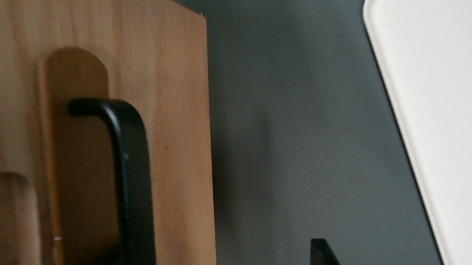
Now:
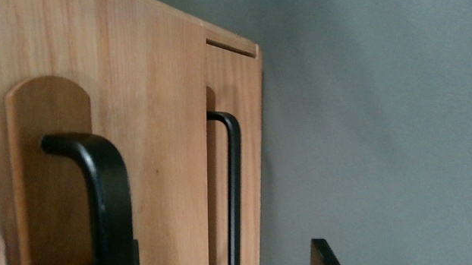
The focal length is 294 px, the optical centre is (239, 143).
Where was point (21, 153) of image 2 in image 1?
moved
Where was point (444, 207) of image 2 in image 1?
[333, 181]
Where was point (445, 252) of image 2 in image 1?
[337, 219]
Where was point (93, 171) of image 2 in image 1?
on the gripper
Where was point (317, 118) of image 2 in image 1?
[234, 112]
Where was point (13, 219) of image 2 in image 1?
moved
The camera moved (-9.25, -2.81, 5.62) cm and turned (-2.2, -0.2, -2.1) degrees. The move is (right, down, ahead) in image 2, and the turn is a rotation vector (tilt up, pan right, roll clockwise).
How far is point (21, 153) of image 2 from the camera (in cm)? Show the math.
Match in image 1: it moved, so can't triangulate
Depth by eye ≈ 11.4 cm
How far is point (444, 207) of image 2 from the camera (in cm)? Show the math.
Match in image 1: (333, 181)
Lens distortion: small
Without the rotation = (333, 181) rotated by (2.2, 0.2, 2.1) degrees = (332, 173)
Disparity in x = 332 - 444 = -112 px
Pixels from centre = 332 - 239 = 93 px
Depth = (focal length * move right - pixels from centre * move ahead) / disparity = (294 * (-9.25) - 93 * 5.62) / (-112) = (-2719.5 - 522.66) / (-112) = -3242.16 / (-112) = 28.9 cm
